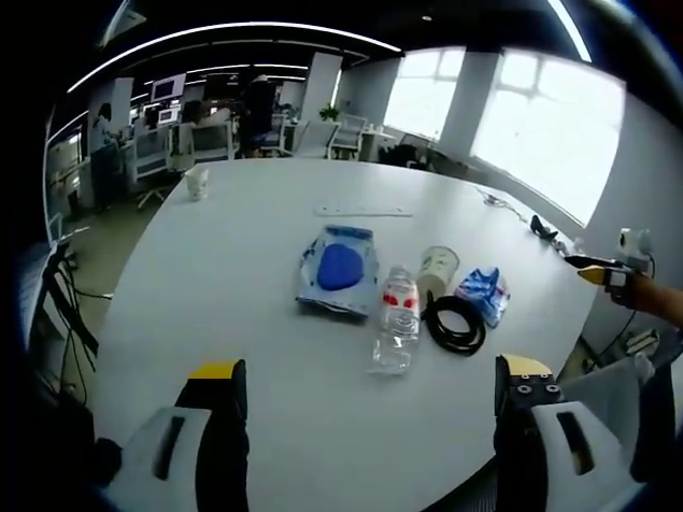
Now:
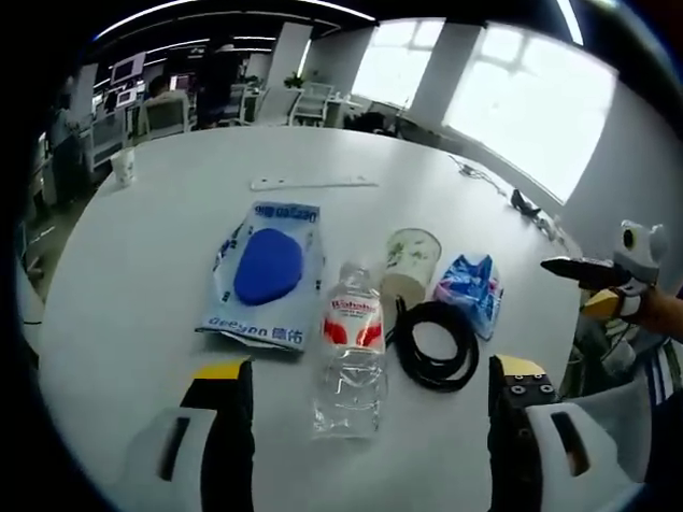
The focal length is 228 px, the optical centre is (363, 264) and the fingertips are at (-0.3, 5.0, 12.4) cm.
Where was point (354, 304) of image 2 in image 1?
[402, 286]
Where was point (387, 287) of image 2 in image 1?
[421, 283]
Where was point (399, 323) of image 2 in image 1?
[428, 307]
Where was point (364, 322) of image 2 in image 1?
[410, 295]
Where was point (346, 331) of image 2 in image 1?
[398, 300]
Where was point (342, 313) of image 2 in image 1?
[395, 290]
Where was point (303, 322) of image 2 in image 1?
[367, 300]
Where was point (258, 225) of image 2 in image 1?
[329, 240]
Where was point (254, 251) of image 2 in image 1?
[329, 257]
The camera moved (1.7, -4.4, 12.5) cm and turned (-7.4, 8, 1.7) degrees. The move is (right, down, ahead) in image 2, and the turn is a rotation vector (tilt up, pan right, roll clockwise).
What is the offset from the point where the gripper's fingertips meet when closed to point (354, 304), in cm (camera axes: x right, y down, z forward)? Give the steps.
In image 1: (402, 286)
Lens distortion: small
Corrected for the turn = (402, 286) rotated by (7.4, -8, -1.7) degrees = (370, 256)
Disparity in y = 256 - 304 = -48 px
Pixels from centre = 256 - 264 = -8 px
Depth = (focal length × move down - pixels from centre × move ahead) / disparity = (228 × (-4.4) - (-8) × 12.5) / (-48) = (-1003.2 - (-100)) / (-48) = -903.2 / (-48) = 18.8 cm
Right of the camera = (x - centre x) × depth / focal length = (354 - 363) × 18.8 / 228 = -0.7 cm
Down from the camera = (y - centre y) × depth / focal length = (304 - 264) × 18.8 / 228 = 3.3 cm
Offset = (right, down, depth) - fingertips = (-0.7, 3.3, 18.8) - (-0.3, 5.0, 12.4) = (-0.4, -1.7, 6.4) cm
Is that point where the fingertips would close? no
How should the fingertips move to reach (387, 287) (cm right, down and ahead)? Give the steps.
In image 1: (421, 283)
Lens distortion: small
Corrected for the turn = (421, 283) rotated by (7.4, -8, -1.7) degrees = (388, 252)
Disparity in y = 252 - 287 = -35 px
Pixels from centre = 252 - 264 = -12 px
Depth = (focal length × move down - pixels from centre × move ahead) / disparity = (228 × (-4.4) - (-12) × 12.5) / (-35) = (-1003.2 - (-150)) / (-35) = -853.2 / (-35) = 24.4 cm
Right of the camera = (x - centre x) × depth / focal length = (387 - 363) × 24.4 / 228 = 2.6 cm
Down from the camera = (y - centre y) × depth / focal length = (287 - 264) × 24.4 / 228 = 2.5 cm
Offset = (right, down, depth) - fingertips = (2.6, 2.5, 24.4) - (-0.3, 5.0, 12.4) = (2.9, -2.5, 12.0) cm
Is that point where the fingertips would close? no
